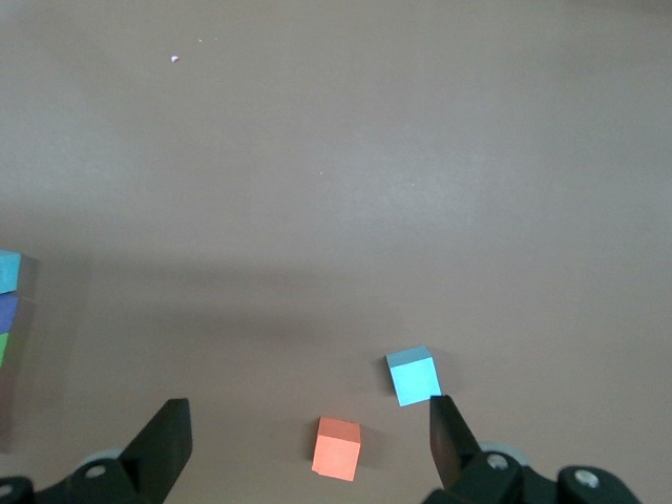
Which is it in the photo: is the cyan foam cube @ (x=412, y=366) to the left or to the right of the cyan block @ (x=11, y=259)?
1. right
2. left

1. right

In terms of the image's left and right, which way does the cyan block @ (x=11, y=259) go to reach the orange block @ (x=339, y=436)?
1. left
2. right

2. right

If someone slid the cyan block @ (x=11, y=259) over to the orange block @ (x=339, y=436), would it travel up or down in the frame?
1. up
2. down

2. down

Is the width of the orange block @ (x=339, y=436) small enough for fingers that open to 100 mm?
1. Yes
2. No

1. Yes

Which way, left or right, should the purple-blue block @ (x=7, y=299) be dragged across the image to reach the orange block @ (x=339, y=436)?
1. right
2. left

1. right

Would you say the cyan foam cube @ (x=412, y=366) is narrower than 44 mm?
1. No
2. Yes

1. No

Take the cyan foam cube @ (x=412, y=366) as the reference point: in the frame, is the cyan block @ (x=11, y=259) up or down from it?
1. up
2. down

1. up

